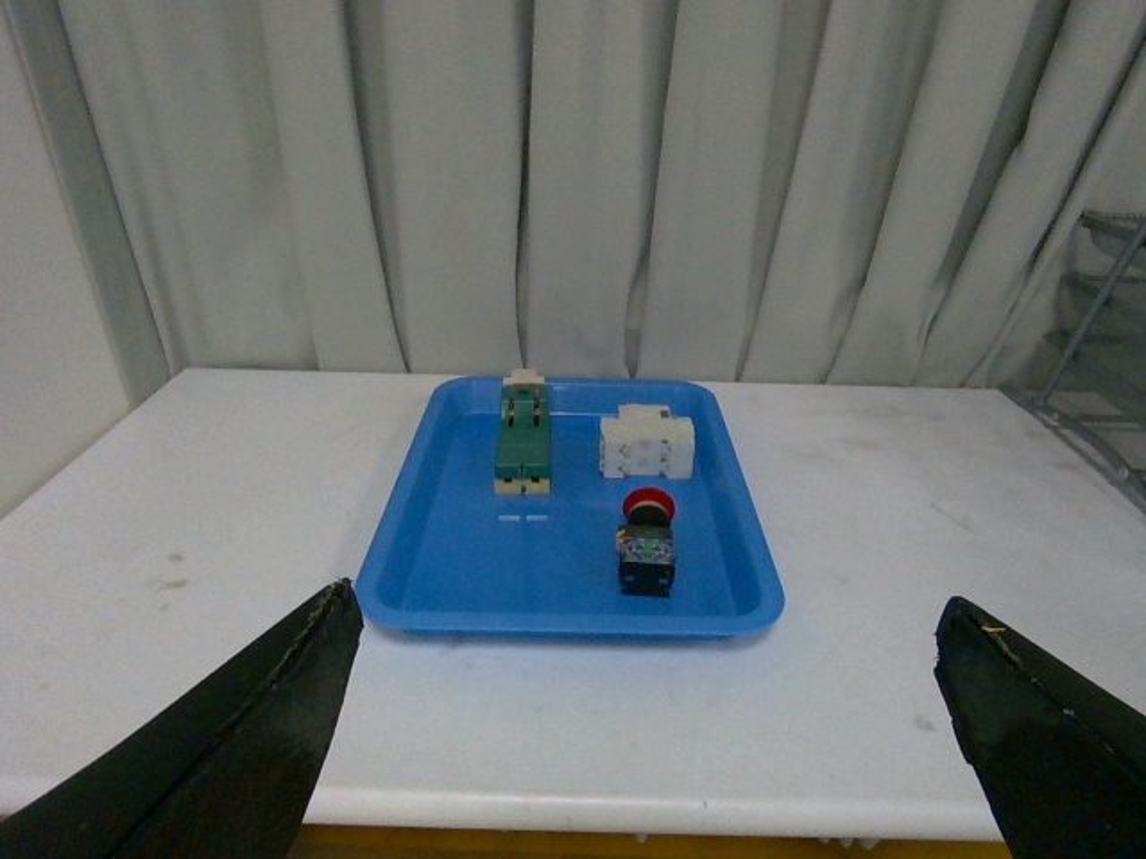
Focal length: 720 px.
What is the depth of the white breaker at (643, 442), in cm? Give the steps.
Physical size ≈ 7.6 cm
Edge pixels: (600, 442), (693, 442)
Size in the image = 693 - 600 = 93 px
Distance from the camera = focal length × physical size / size in the image = 720 × 7.6 / 93 = 58.8 cm
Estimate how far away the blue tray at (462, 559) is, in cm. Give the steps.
Physical size ≈ 26.1 cm
Edge pixels: (387, 504), (754, 510)
Size in the image = √((754 - 387)² + (510 - 504)²) = 367 px
Distance from the camera = focal length × physical size / size in the image = 720 × 26.1 / 367 = 51.2 cm
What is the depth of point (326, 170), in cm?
62.6
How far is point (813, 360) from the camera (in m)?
0.738
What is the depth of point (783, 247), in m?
0.663
